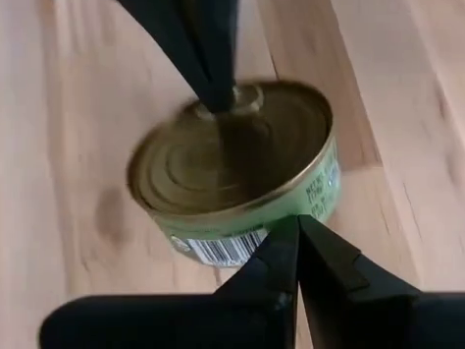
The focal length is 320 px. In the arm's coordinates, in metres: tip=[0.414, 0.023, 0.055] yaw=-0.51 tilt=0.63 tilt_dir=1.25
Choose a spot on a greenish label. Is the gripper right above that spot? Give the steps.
Greenish label: pixel (220, 242)
Going straight down, the gripper lands at: (304, 237)
Error right in the image ≈ -0.029 m
Error up in the image ≈ -0.006 m
Image right, in the arm's axes = (cos(yaw), sin(yaw)) = (cos(-0.51), sin(-0.51)) = (0.873, -0.488)
Image up, in the arm's axes = (-sin(yaw), cos(yaw)) = (0.488, 0.873)
Move = error right × image right + error up × image up = -0.029 × (0.873, -0.488) + (-0.006) × (0.488, 0.873) = (-0.028, 0.009) m
Goal = tip + move = (0.414, 0.023) + (-0.028, 0.009) = (0.386, 0.032) m
Distance to move = √((-0.028)² + 0.009²) = 0.029 m
Lined up (within 0.02 m)? 0.029 ≥ 0.02, so no
